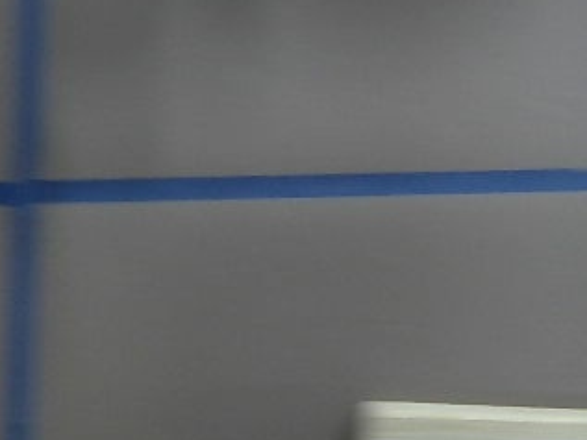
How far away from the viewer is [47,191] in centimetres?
35.8

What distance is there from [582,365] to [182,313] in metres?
0.167

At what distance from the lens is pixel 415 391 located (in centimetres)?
36.1

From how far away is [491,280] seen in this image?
1.183ft

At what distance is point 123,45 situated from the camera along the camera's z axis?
1.170ft

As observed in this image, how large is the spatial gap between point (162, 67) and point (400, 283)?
13.4 centimetres

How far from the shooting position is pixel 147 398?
0.360 m

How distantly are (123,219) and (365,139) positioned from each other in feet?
0.347

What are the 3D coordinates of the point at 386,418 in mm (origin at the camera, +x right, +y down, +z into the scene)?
(36, 78, 346)

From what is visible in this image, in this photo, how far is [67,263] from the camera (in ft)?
1.177

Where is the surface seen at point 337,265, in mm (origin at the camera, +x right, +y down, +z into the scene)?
(18, 19, 360)

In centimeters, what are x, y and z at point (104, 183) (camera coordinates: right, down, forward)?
(-7.8, -1.5, 35.8)

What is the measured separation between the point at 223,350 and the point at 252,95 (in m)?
0.106

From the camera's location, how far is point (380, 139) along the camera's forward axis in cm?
35.9

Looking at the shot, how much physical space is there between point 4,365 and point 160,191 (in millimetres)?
94

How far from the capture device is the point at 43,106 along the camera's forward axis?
357mm

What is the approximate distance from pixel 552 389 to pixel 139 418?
170mm

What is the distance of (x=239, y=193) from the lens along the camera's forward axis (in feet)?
1.177
